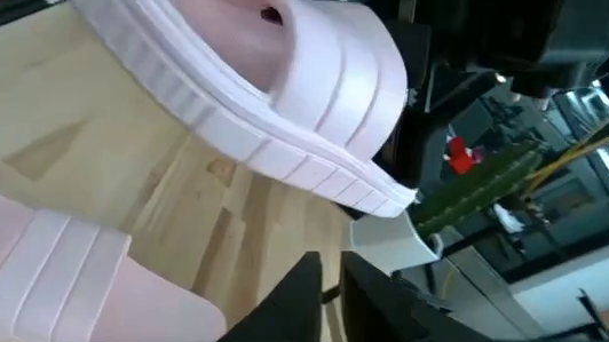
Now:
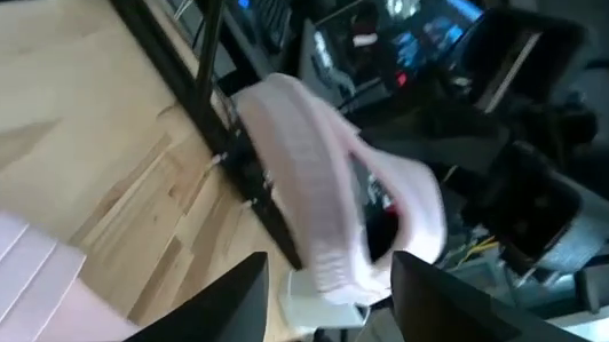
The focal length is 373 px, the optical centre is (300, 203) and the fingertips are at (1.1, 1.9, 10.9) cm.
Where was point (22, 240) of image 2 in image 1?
[67, 230]
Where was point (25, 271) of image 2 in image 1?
[75, 257]
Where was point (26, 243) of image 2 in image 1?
[71, 232]
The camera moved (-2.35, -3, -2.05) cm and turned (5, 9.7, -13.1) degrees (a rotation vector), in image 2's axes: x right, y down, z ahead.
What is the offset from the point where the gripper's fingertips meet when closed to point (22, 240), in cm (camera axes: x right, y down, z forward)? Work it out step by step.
In image 1: (67, 230)
Lens distortion: small
Corrected for the turn = (67, 230) rotated by (-5, -9.7, 13.1) degrees = (-37, 199)
Disparity in x = -37 - 22 = -59 px
Pixels from centre = -37 - 300 = -337 px
Depth = (focal length * move right - pixels from centre * move ahead) / disparity = (373 * (-2.35) - (-337) * (-2.05)) / (-59) = (-876.55 - 690.85) / (-59) = -1567.4 / (-59) = 26.6 cm
Right of the camera ~ -20.1 cm
Down from the camera ~ 2.7 cm
From the fingertips = (right, down, depth) - fingertips = (-20.1, 2.7, 26.6) - (1.1, 1.9, 10.9) = (-21.2, 0.8, 15.7) cm
Between the fingers? no
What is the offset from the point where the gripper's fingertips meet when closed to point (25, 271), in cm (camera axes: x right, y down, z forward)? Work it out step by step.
In image 1: (75, 257)
Lens distortion: small
Corrected for the turn = (75, 257) rotated by (-5, -9.7, 13.1) degrees = (-37, 232)
Disparity in x = -37 - 25 = -62 px
Pixels from centre = -37 - 300 = -337 px
Depth = (focal length * move right - pixels from centre * move ahead) / disparity = (373 * (-2.35) - (-337) * (-2.05)) / (-62) = (-876.55 - 690.85) / (-62) = -1567.4 / (-62) = 25.3 cm
Right of the camera ~ -18.9 cm
Down from the camera ~ 4.7 cm
From the fingertips = (right, down, depth) - fingertips = (-18.9, 4.7, 25.3) - (1.1, 1.9, 10.9) = (-20.0, 2.8, 14.4) cm
Between the fingers? no
